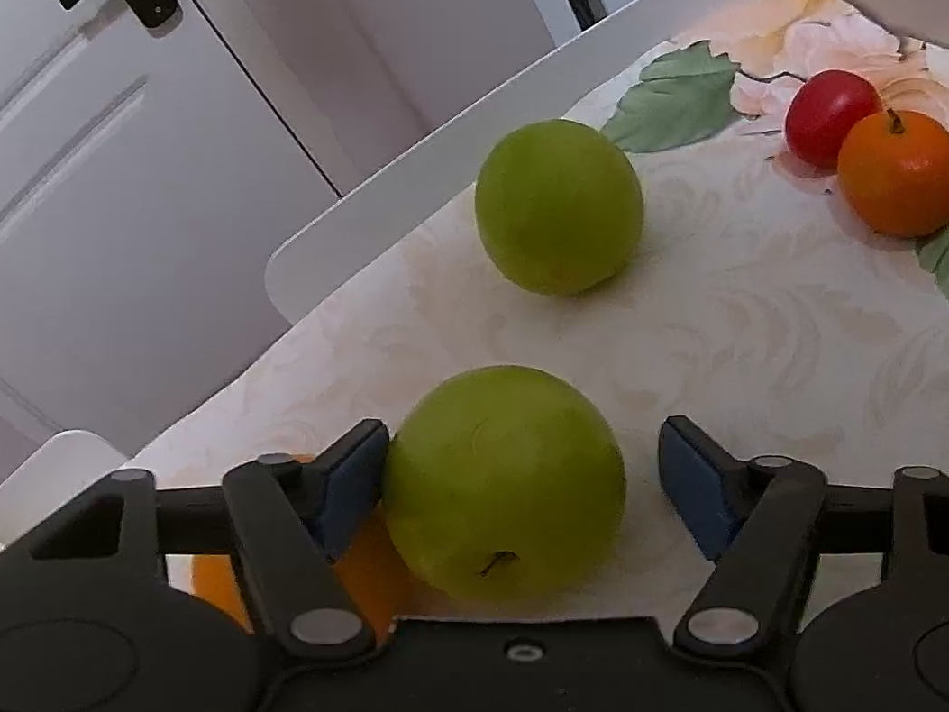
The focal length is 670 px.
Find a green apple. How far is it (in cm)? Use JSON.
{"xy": [501, 471], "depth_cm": 12.6}
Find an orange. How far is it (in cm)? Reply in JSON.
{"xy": [902, 170], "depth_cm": 15.9}
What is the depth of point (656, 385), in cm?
18.0
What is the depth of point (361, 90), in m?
1.08
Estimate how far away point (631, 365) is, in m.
0.19
